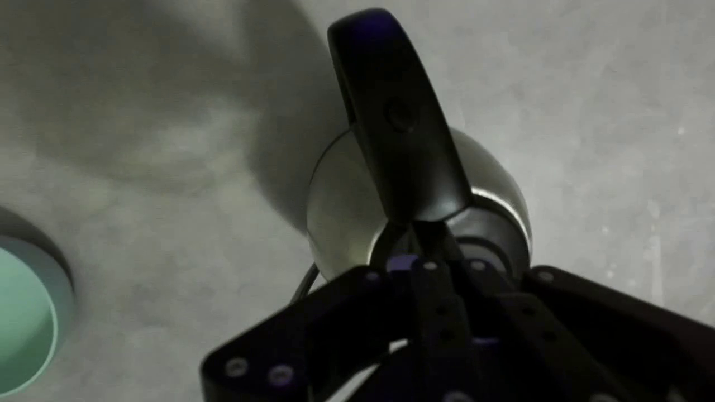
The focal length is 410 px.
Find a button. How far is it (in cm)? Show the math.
Location: (398, 113)
Edges: (388, 101), (411, 130)
Apparent span = √((411 - 388)² + (130 - 101)²) = 37 px
Real span ≈ 1.6 cm
Distance from the camera = focal length · real span / apparent span = 410 · 1.6 / 37 = 17.7 cm
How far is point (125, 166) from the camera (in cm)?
40.0
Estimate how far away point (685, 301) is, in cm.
47.1
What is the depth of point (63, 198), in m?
0.40
